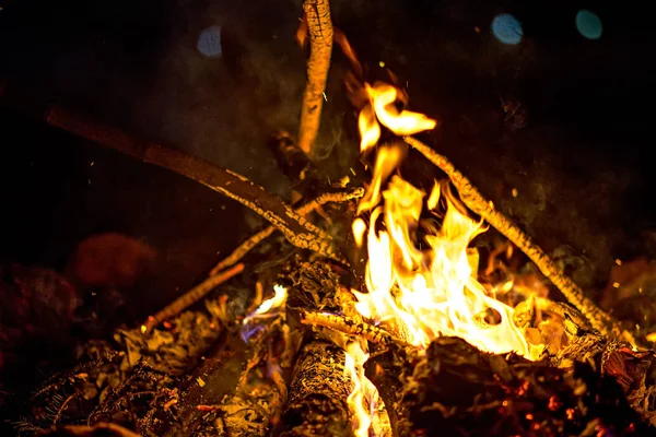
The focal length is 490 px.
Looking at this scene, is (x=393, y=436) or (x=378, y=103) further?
(x=378, y=103)

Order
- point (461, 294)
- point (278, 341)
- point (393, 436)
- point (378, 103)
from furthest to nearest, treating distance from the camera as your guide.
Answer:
point (378, 103), point (278, 341), point (461, 294), point (393, 436)

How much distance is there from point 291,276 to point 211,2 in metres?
2.74

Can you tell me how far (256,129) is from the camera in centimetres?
457

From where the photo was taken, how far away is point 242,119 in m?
4.57

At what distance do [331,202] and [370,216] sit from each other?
0.34m

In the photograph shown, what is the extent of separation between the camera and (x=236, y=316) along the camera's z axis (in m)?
3.93

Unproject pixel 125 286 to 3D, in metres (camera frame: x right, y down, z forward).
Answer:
(-1.89, 0.64, 4.57)

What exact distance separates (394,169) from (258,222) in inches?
53.2

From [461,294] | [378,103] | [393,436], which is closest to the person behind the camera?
[393,436]

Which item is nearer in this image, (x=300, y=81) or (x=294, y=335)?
(x=294, y=335)

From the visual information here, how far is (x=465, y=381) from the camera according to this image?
2.00 meters

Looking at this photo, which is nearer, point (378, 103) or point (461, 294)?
point (461, 294)

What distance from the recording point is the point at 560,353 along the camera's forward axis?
2539 millimetres

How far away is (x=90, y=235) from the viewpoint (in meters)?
4.61

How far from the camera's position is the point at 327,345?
3082 mm

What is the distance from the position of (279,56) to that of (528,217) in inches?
104

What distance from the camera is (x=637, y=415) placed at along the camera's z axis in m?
1.88

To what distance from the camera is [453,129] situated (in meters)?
4.39

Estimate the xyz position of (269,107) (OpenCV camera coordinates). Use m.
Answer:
(-0.54, -1.03, 4.55)

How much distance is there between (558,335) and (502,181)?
5.70 feet

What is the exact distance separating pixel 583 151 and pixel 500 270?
1.42 m

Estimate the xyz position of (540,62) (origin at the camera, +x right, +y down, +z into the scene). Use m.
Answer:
(1.92, -1.40, 4.41)
